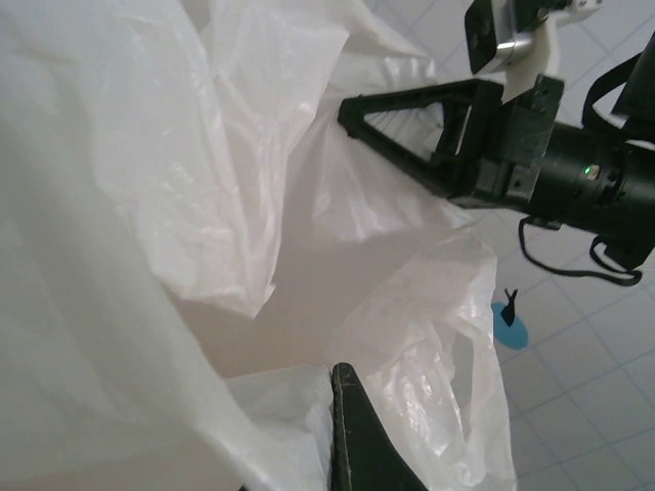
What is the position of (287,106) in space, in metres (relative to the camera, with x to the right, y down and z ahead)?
(-0.021, -0.077, 0.218)

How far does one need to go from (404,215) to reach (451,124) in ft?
0.194

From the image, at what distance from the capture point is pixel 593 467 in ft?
1.967

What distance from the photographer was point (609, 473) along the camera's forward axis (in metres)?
0.590

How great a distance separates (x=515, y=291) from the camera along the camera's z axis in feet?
1.986

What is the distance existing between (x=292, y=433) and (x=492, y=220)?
0.608 meters

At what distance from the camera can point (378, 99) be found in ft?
0.777

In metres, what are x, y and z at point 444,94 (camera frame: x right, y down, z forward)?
(0.066, -0.085, 0.223)

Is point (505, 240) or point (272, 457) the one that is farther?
point (505, 240)

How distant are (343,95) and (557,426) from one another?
2.055 ft

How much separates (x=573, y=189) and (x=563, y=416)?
0.535 metres

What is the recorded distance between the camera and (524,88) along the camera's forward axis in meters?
0.221

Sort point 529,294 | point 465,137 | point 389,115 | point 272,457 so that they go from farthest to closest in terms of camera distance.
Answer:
point 529,294
point 389,115
point 465,137
point 272,457

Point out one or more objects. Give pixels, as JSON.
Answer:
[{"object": "bag", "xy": [153, 204]}]

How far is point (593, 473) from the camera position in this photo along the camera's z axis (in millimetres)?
601

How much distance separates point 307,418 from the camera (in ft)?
0.221

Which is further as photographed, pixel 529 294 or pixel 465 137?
pixel 529 294

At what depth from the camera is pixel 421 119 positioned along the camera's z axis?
233mm
